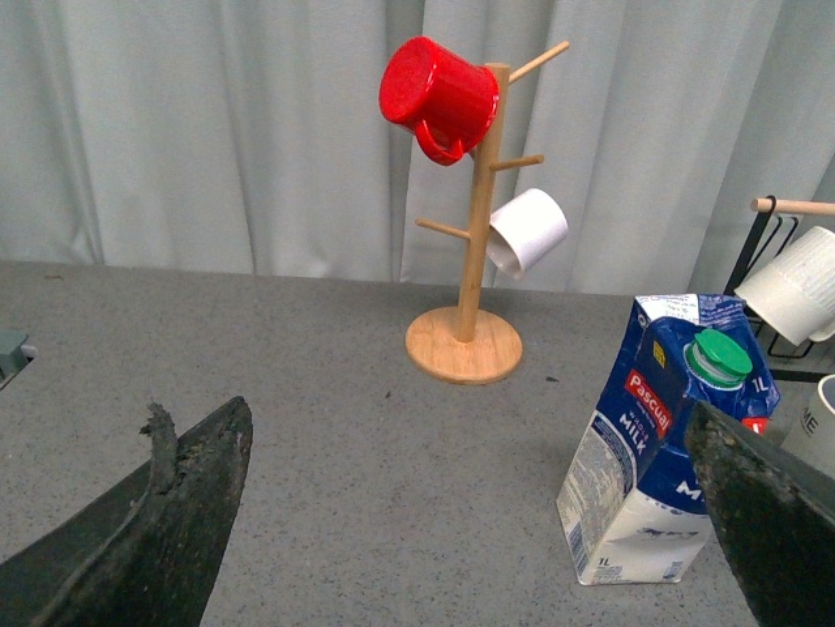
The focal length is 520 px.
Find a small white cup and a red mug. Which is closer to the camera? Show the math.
Small white cup: at (529, 231), depth ~ 49.6 cm
Red mug: at (437, 96), depth ~ 37.6 cm
Compare the depths: 37.6 < 49.6
Answer: red mug
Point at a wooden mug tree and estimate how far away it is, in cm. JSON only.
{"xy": [470, 261], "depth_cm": 51.5}
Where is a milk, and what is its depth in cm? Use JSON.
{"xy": [659, 451], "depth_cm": 28.0}
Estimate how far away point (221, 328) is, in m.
0.586
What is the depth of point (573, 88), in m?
0.549
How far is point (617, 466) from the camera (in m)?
0.335
